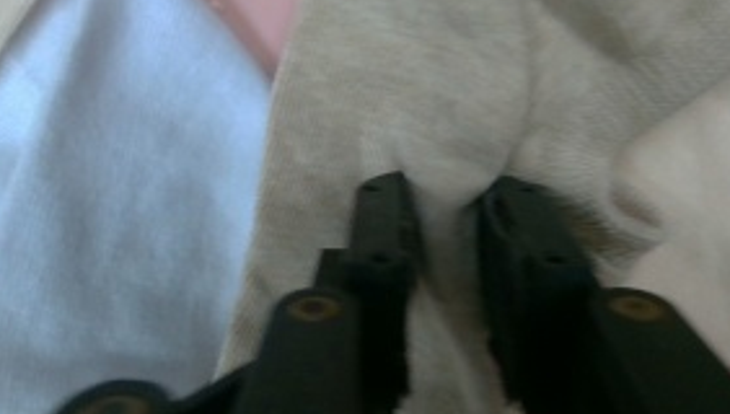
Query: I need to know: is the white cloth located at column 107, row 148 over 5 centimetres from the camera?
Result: Yep.
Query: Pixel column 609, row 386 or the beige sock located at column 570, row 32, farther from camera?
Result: Probably the beige sock located at column 570, row 32.
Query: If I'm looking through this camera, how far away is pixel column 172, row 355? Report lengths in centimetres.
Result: 10.7 centimetres or so.
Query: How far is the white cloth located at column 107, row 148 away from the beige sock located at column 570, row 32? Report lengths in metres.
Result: roughly 0.083 metres
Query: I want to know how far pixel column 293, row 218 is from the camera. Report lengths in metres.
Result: Its depth is about 0.092 metres.
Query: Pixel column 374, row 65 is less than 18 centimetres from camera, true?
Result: Yep.
